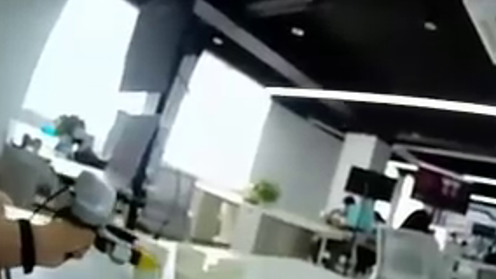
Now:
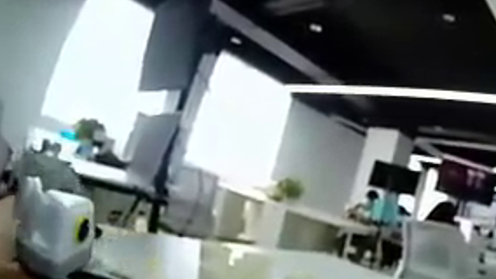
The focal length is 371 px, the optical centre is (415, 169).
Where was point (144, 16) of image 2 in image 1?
[128, 13]
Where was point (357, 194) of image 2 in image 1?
[333, 199]
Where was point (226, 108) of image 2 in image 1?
[205, 109]
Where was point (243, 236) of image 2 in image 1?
[218, 239]
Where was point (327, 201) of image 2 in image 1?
[303, 205]
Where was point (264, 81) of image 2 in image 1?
[244, 82]
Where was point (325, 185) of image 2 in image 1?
[302, 189]
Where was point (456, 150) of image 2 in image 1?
[433, 158]
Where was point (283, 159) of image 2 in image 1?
[261, 162]
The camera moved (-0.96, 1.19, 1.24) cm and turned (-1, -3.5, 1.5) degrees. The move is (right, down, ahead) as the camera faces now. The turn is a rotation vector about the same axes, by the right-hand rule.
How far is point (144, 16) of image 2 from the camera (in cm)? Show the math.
In image 1: (128, 13)
Lens distortion: too large to triangulate
Estimated depth ≈ 363.0 cm
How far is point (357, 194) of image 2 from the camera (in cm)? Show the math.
In image 1: (333, 199)
Lens distortion: small
With the camera's turn undone = (333, 199) rotated by (1, 3.5, -1.5) degrees = (357, 194)
Shift in x = 357 - 357 = 0 px, too small to triangulate
Estimated depth ≈ 711.1 cm
